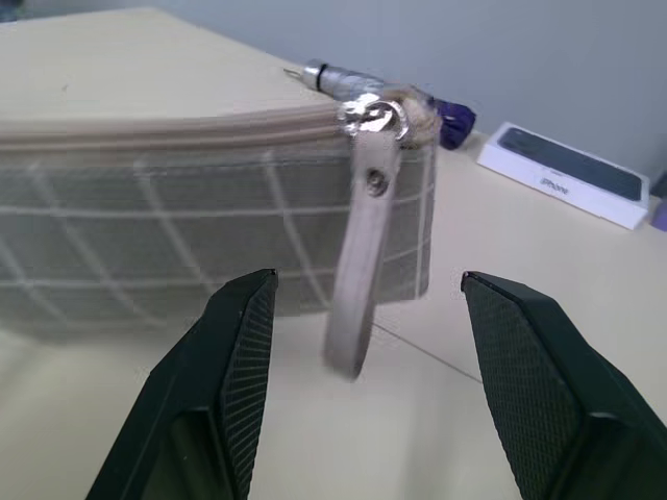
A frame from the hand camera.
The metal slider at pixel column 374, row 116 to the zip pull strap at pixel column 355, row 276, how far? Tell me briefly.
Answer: Around 47 millimetres.
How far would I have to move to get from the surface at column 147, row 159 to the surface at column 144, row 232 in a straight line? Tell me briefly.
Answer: Around 31 millimetres, point to point.
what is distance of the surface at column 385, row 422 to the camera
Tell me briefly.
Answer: 223 millimetres from the camera.
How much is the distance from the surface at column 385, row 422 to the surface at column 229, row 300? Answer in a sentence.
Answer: It comes to 175 millimetres.
